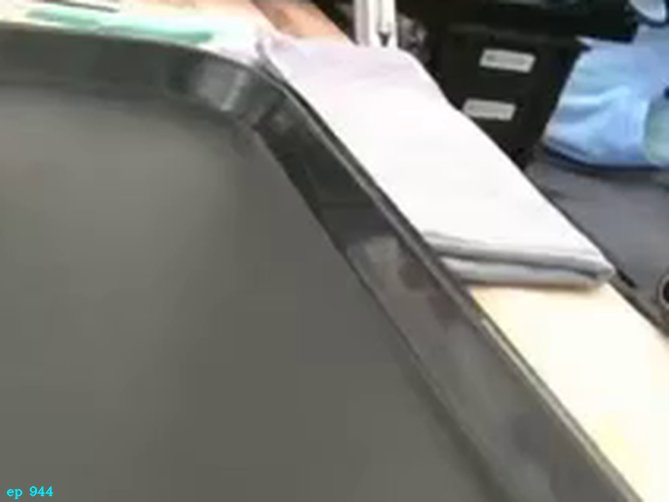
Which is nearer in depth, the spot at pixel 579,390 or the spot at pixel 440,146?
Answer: the spot at pixel 579,390
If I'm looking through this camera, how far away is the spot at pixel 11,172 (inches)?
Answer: ~13.9 inches
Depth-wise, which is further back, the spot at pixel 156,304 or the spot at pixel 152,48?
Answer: the spot at pixel 152,48
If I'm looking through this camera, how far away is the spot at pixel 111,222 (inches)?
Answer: ~13.6 inches
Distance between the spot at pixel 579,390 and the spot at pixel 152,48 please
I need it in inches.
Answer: ~9.0 inches
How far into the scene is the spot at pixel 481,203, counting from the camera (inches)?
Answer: ~17.5 inches
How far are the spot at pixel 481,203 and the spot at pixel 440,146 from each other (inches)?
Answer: ~1.9 inches
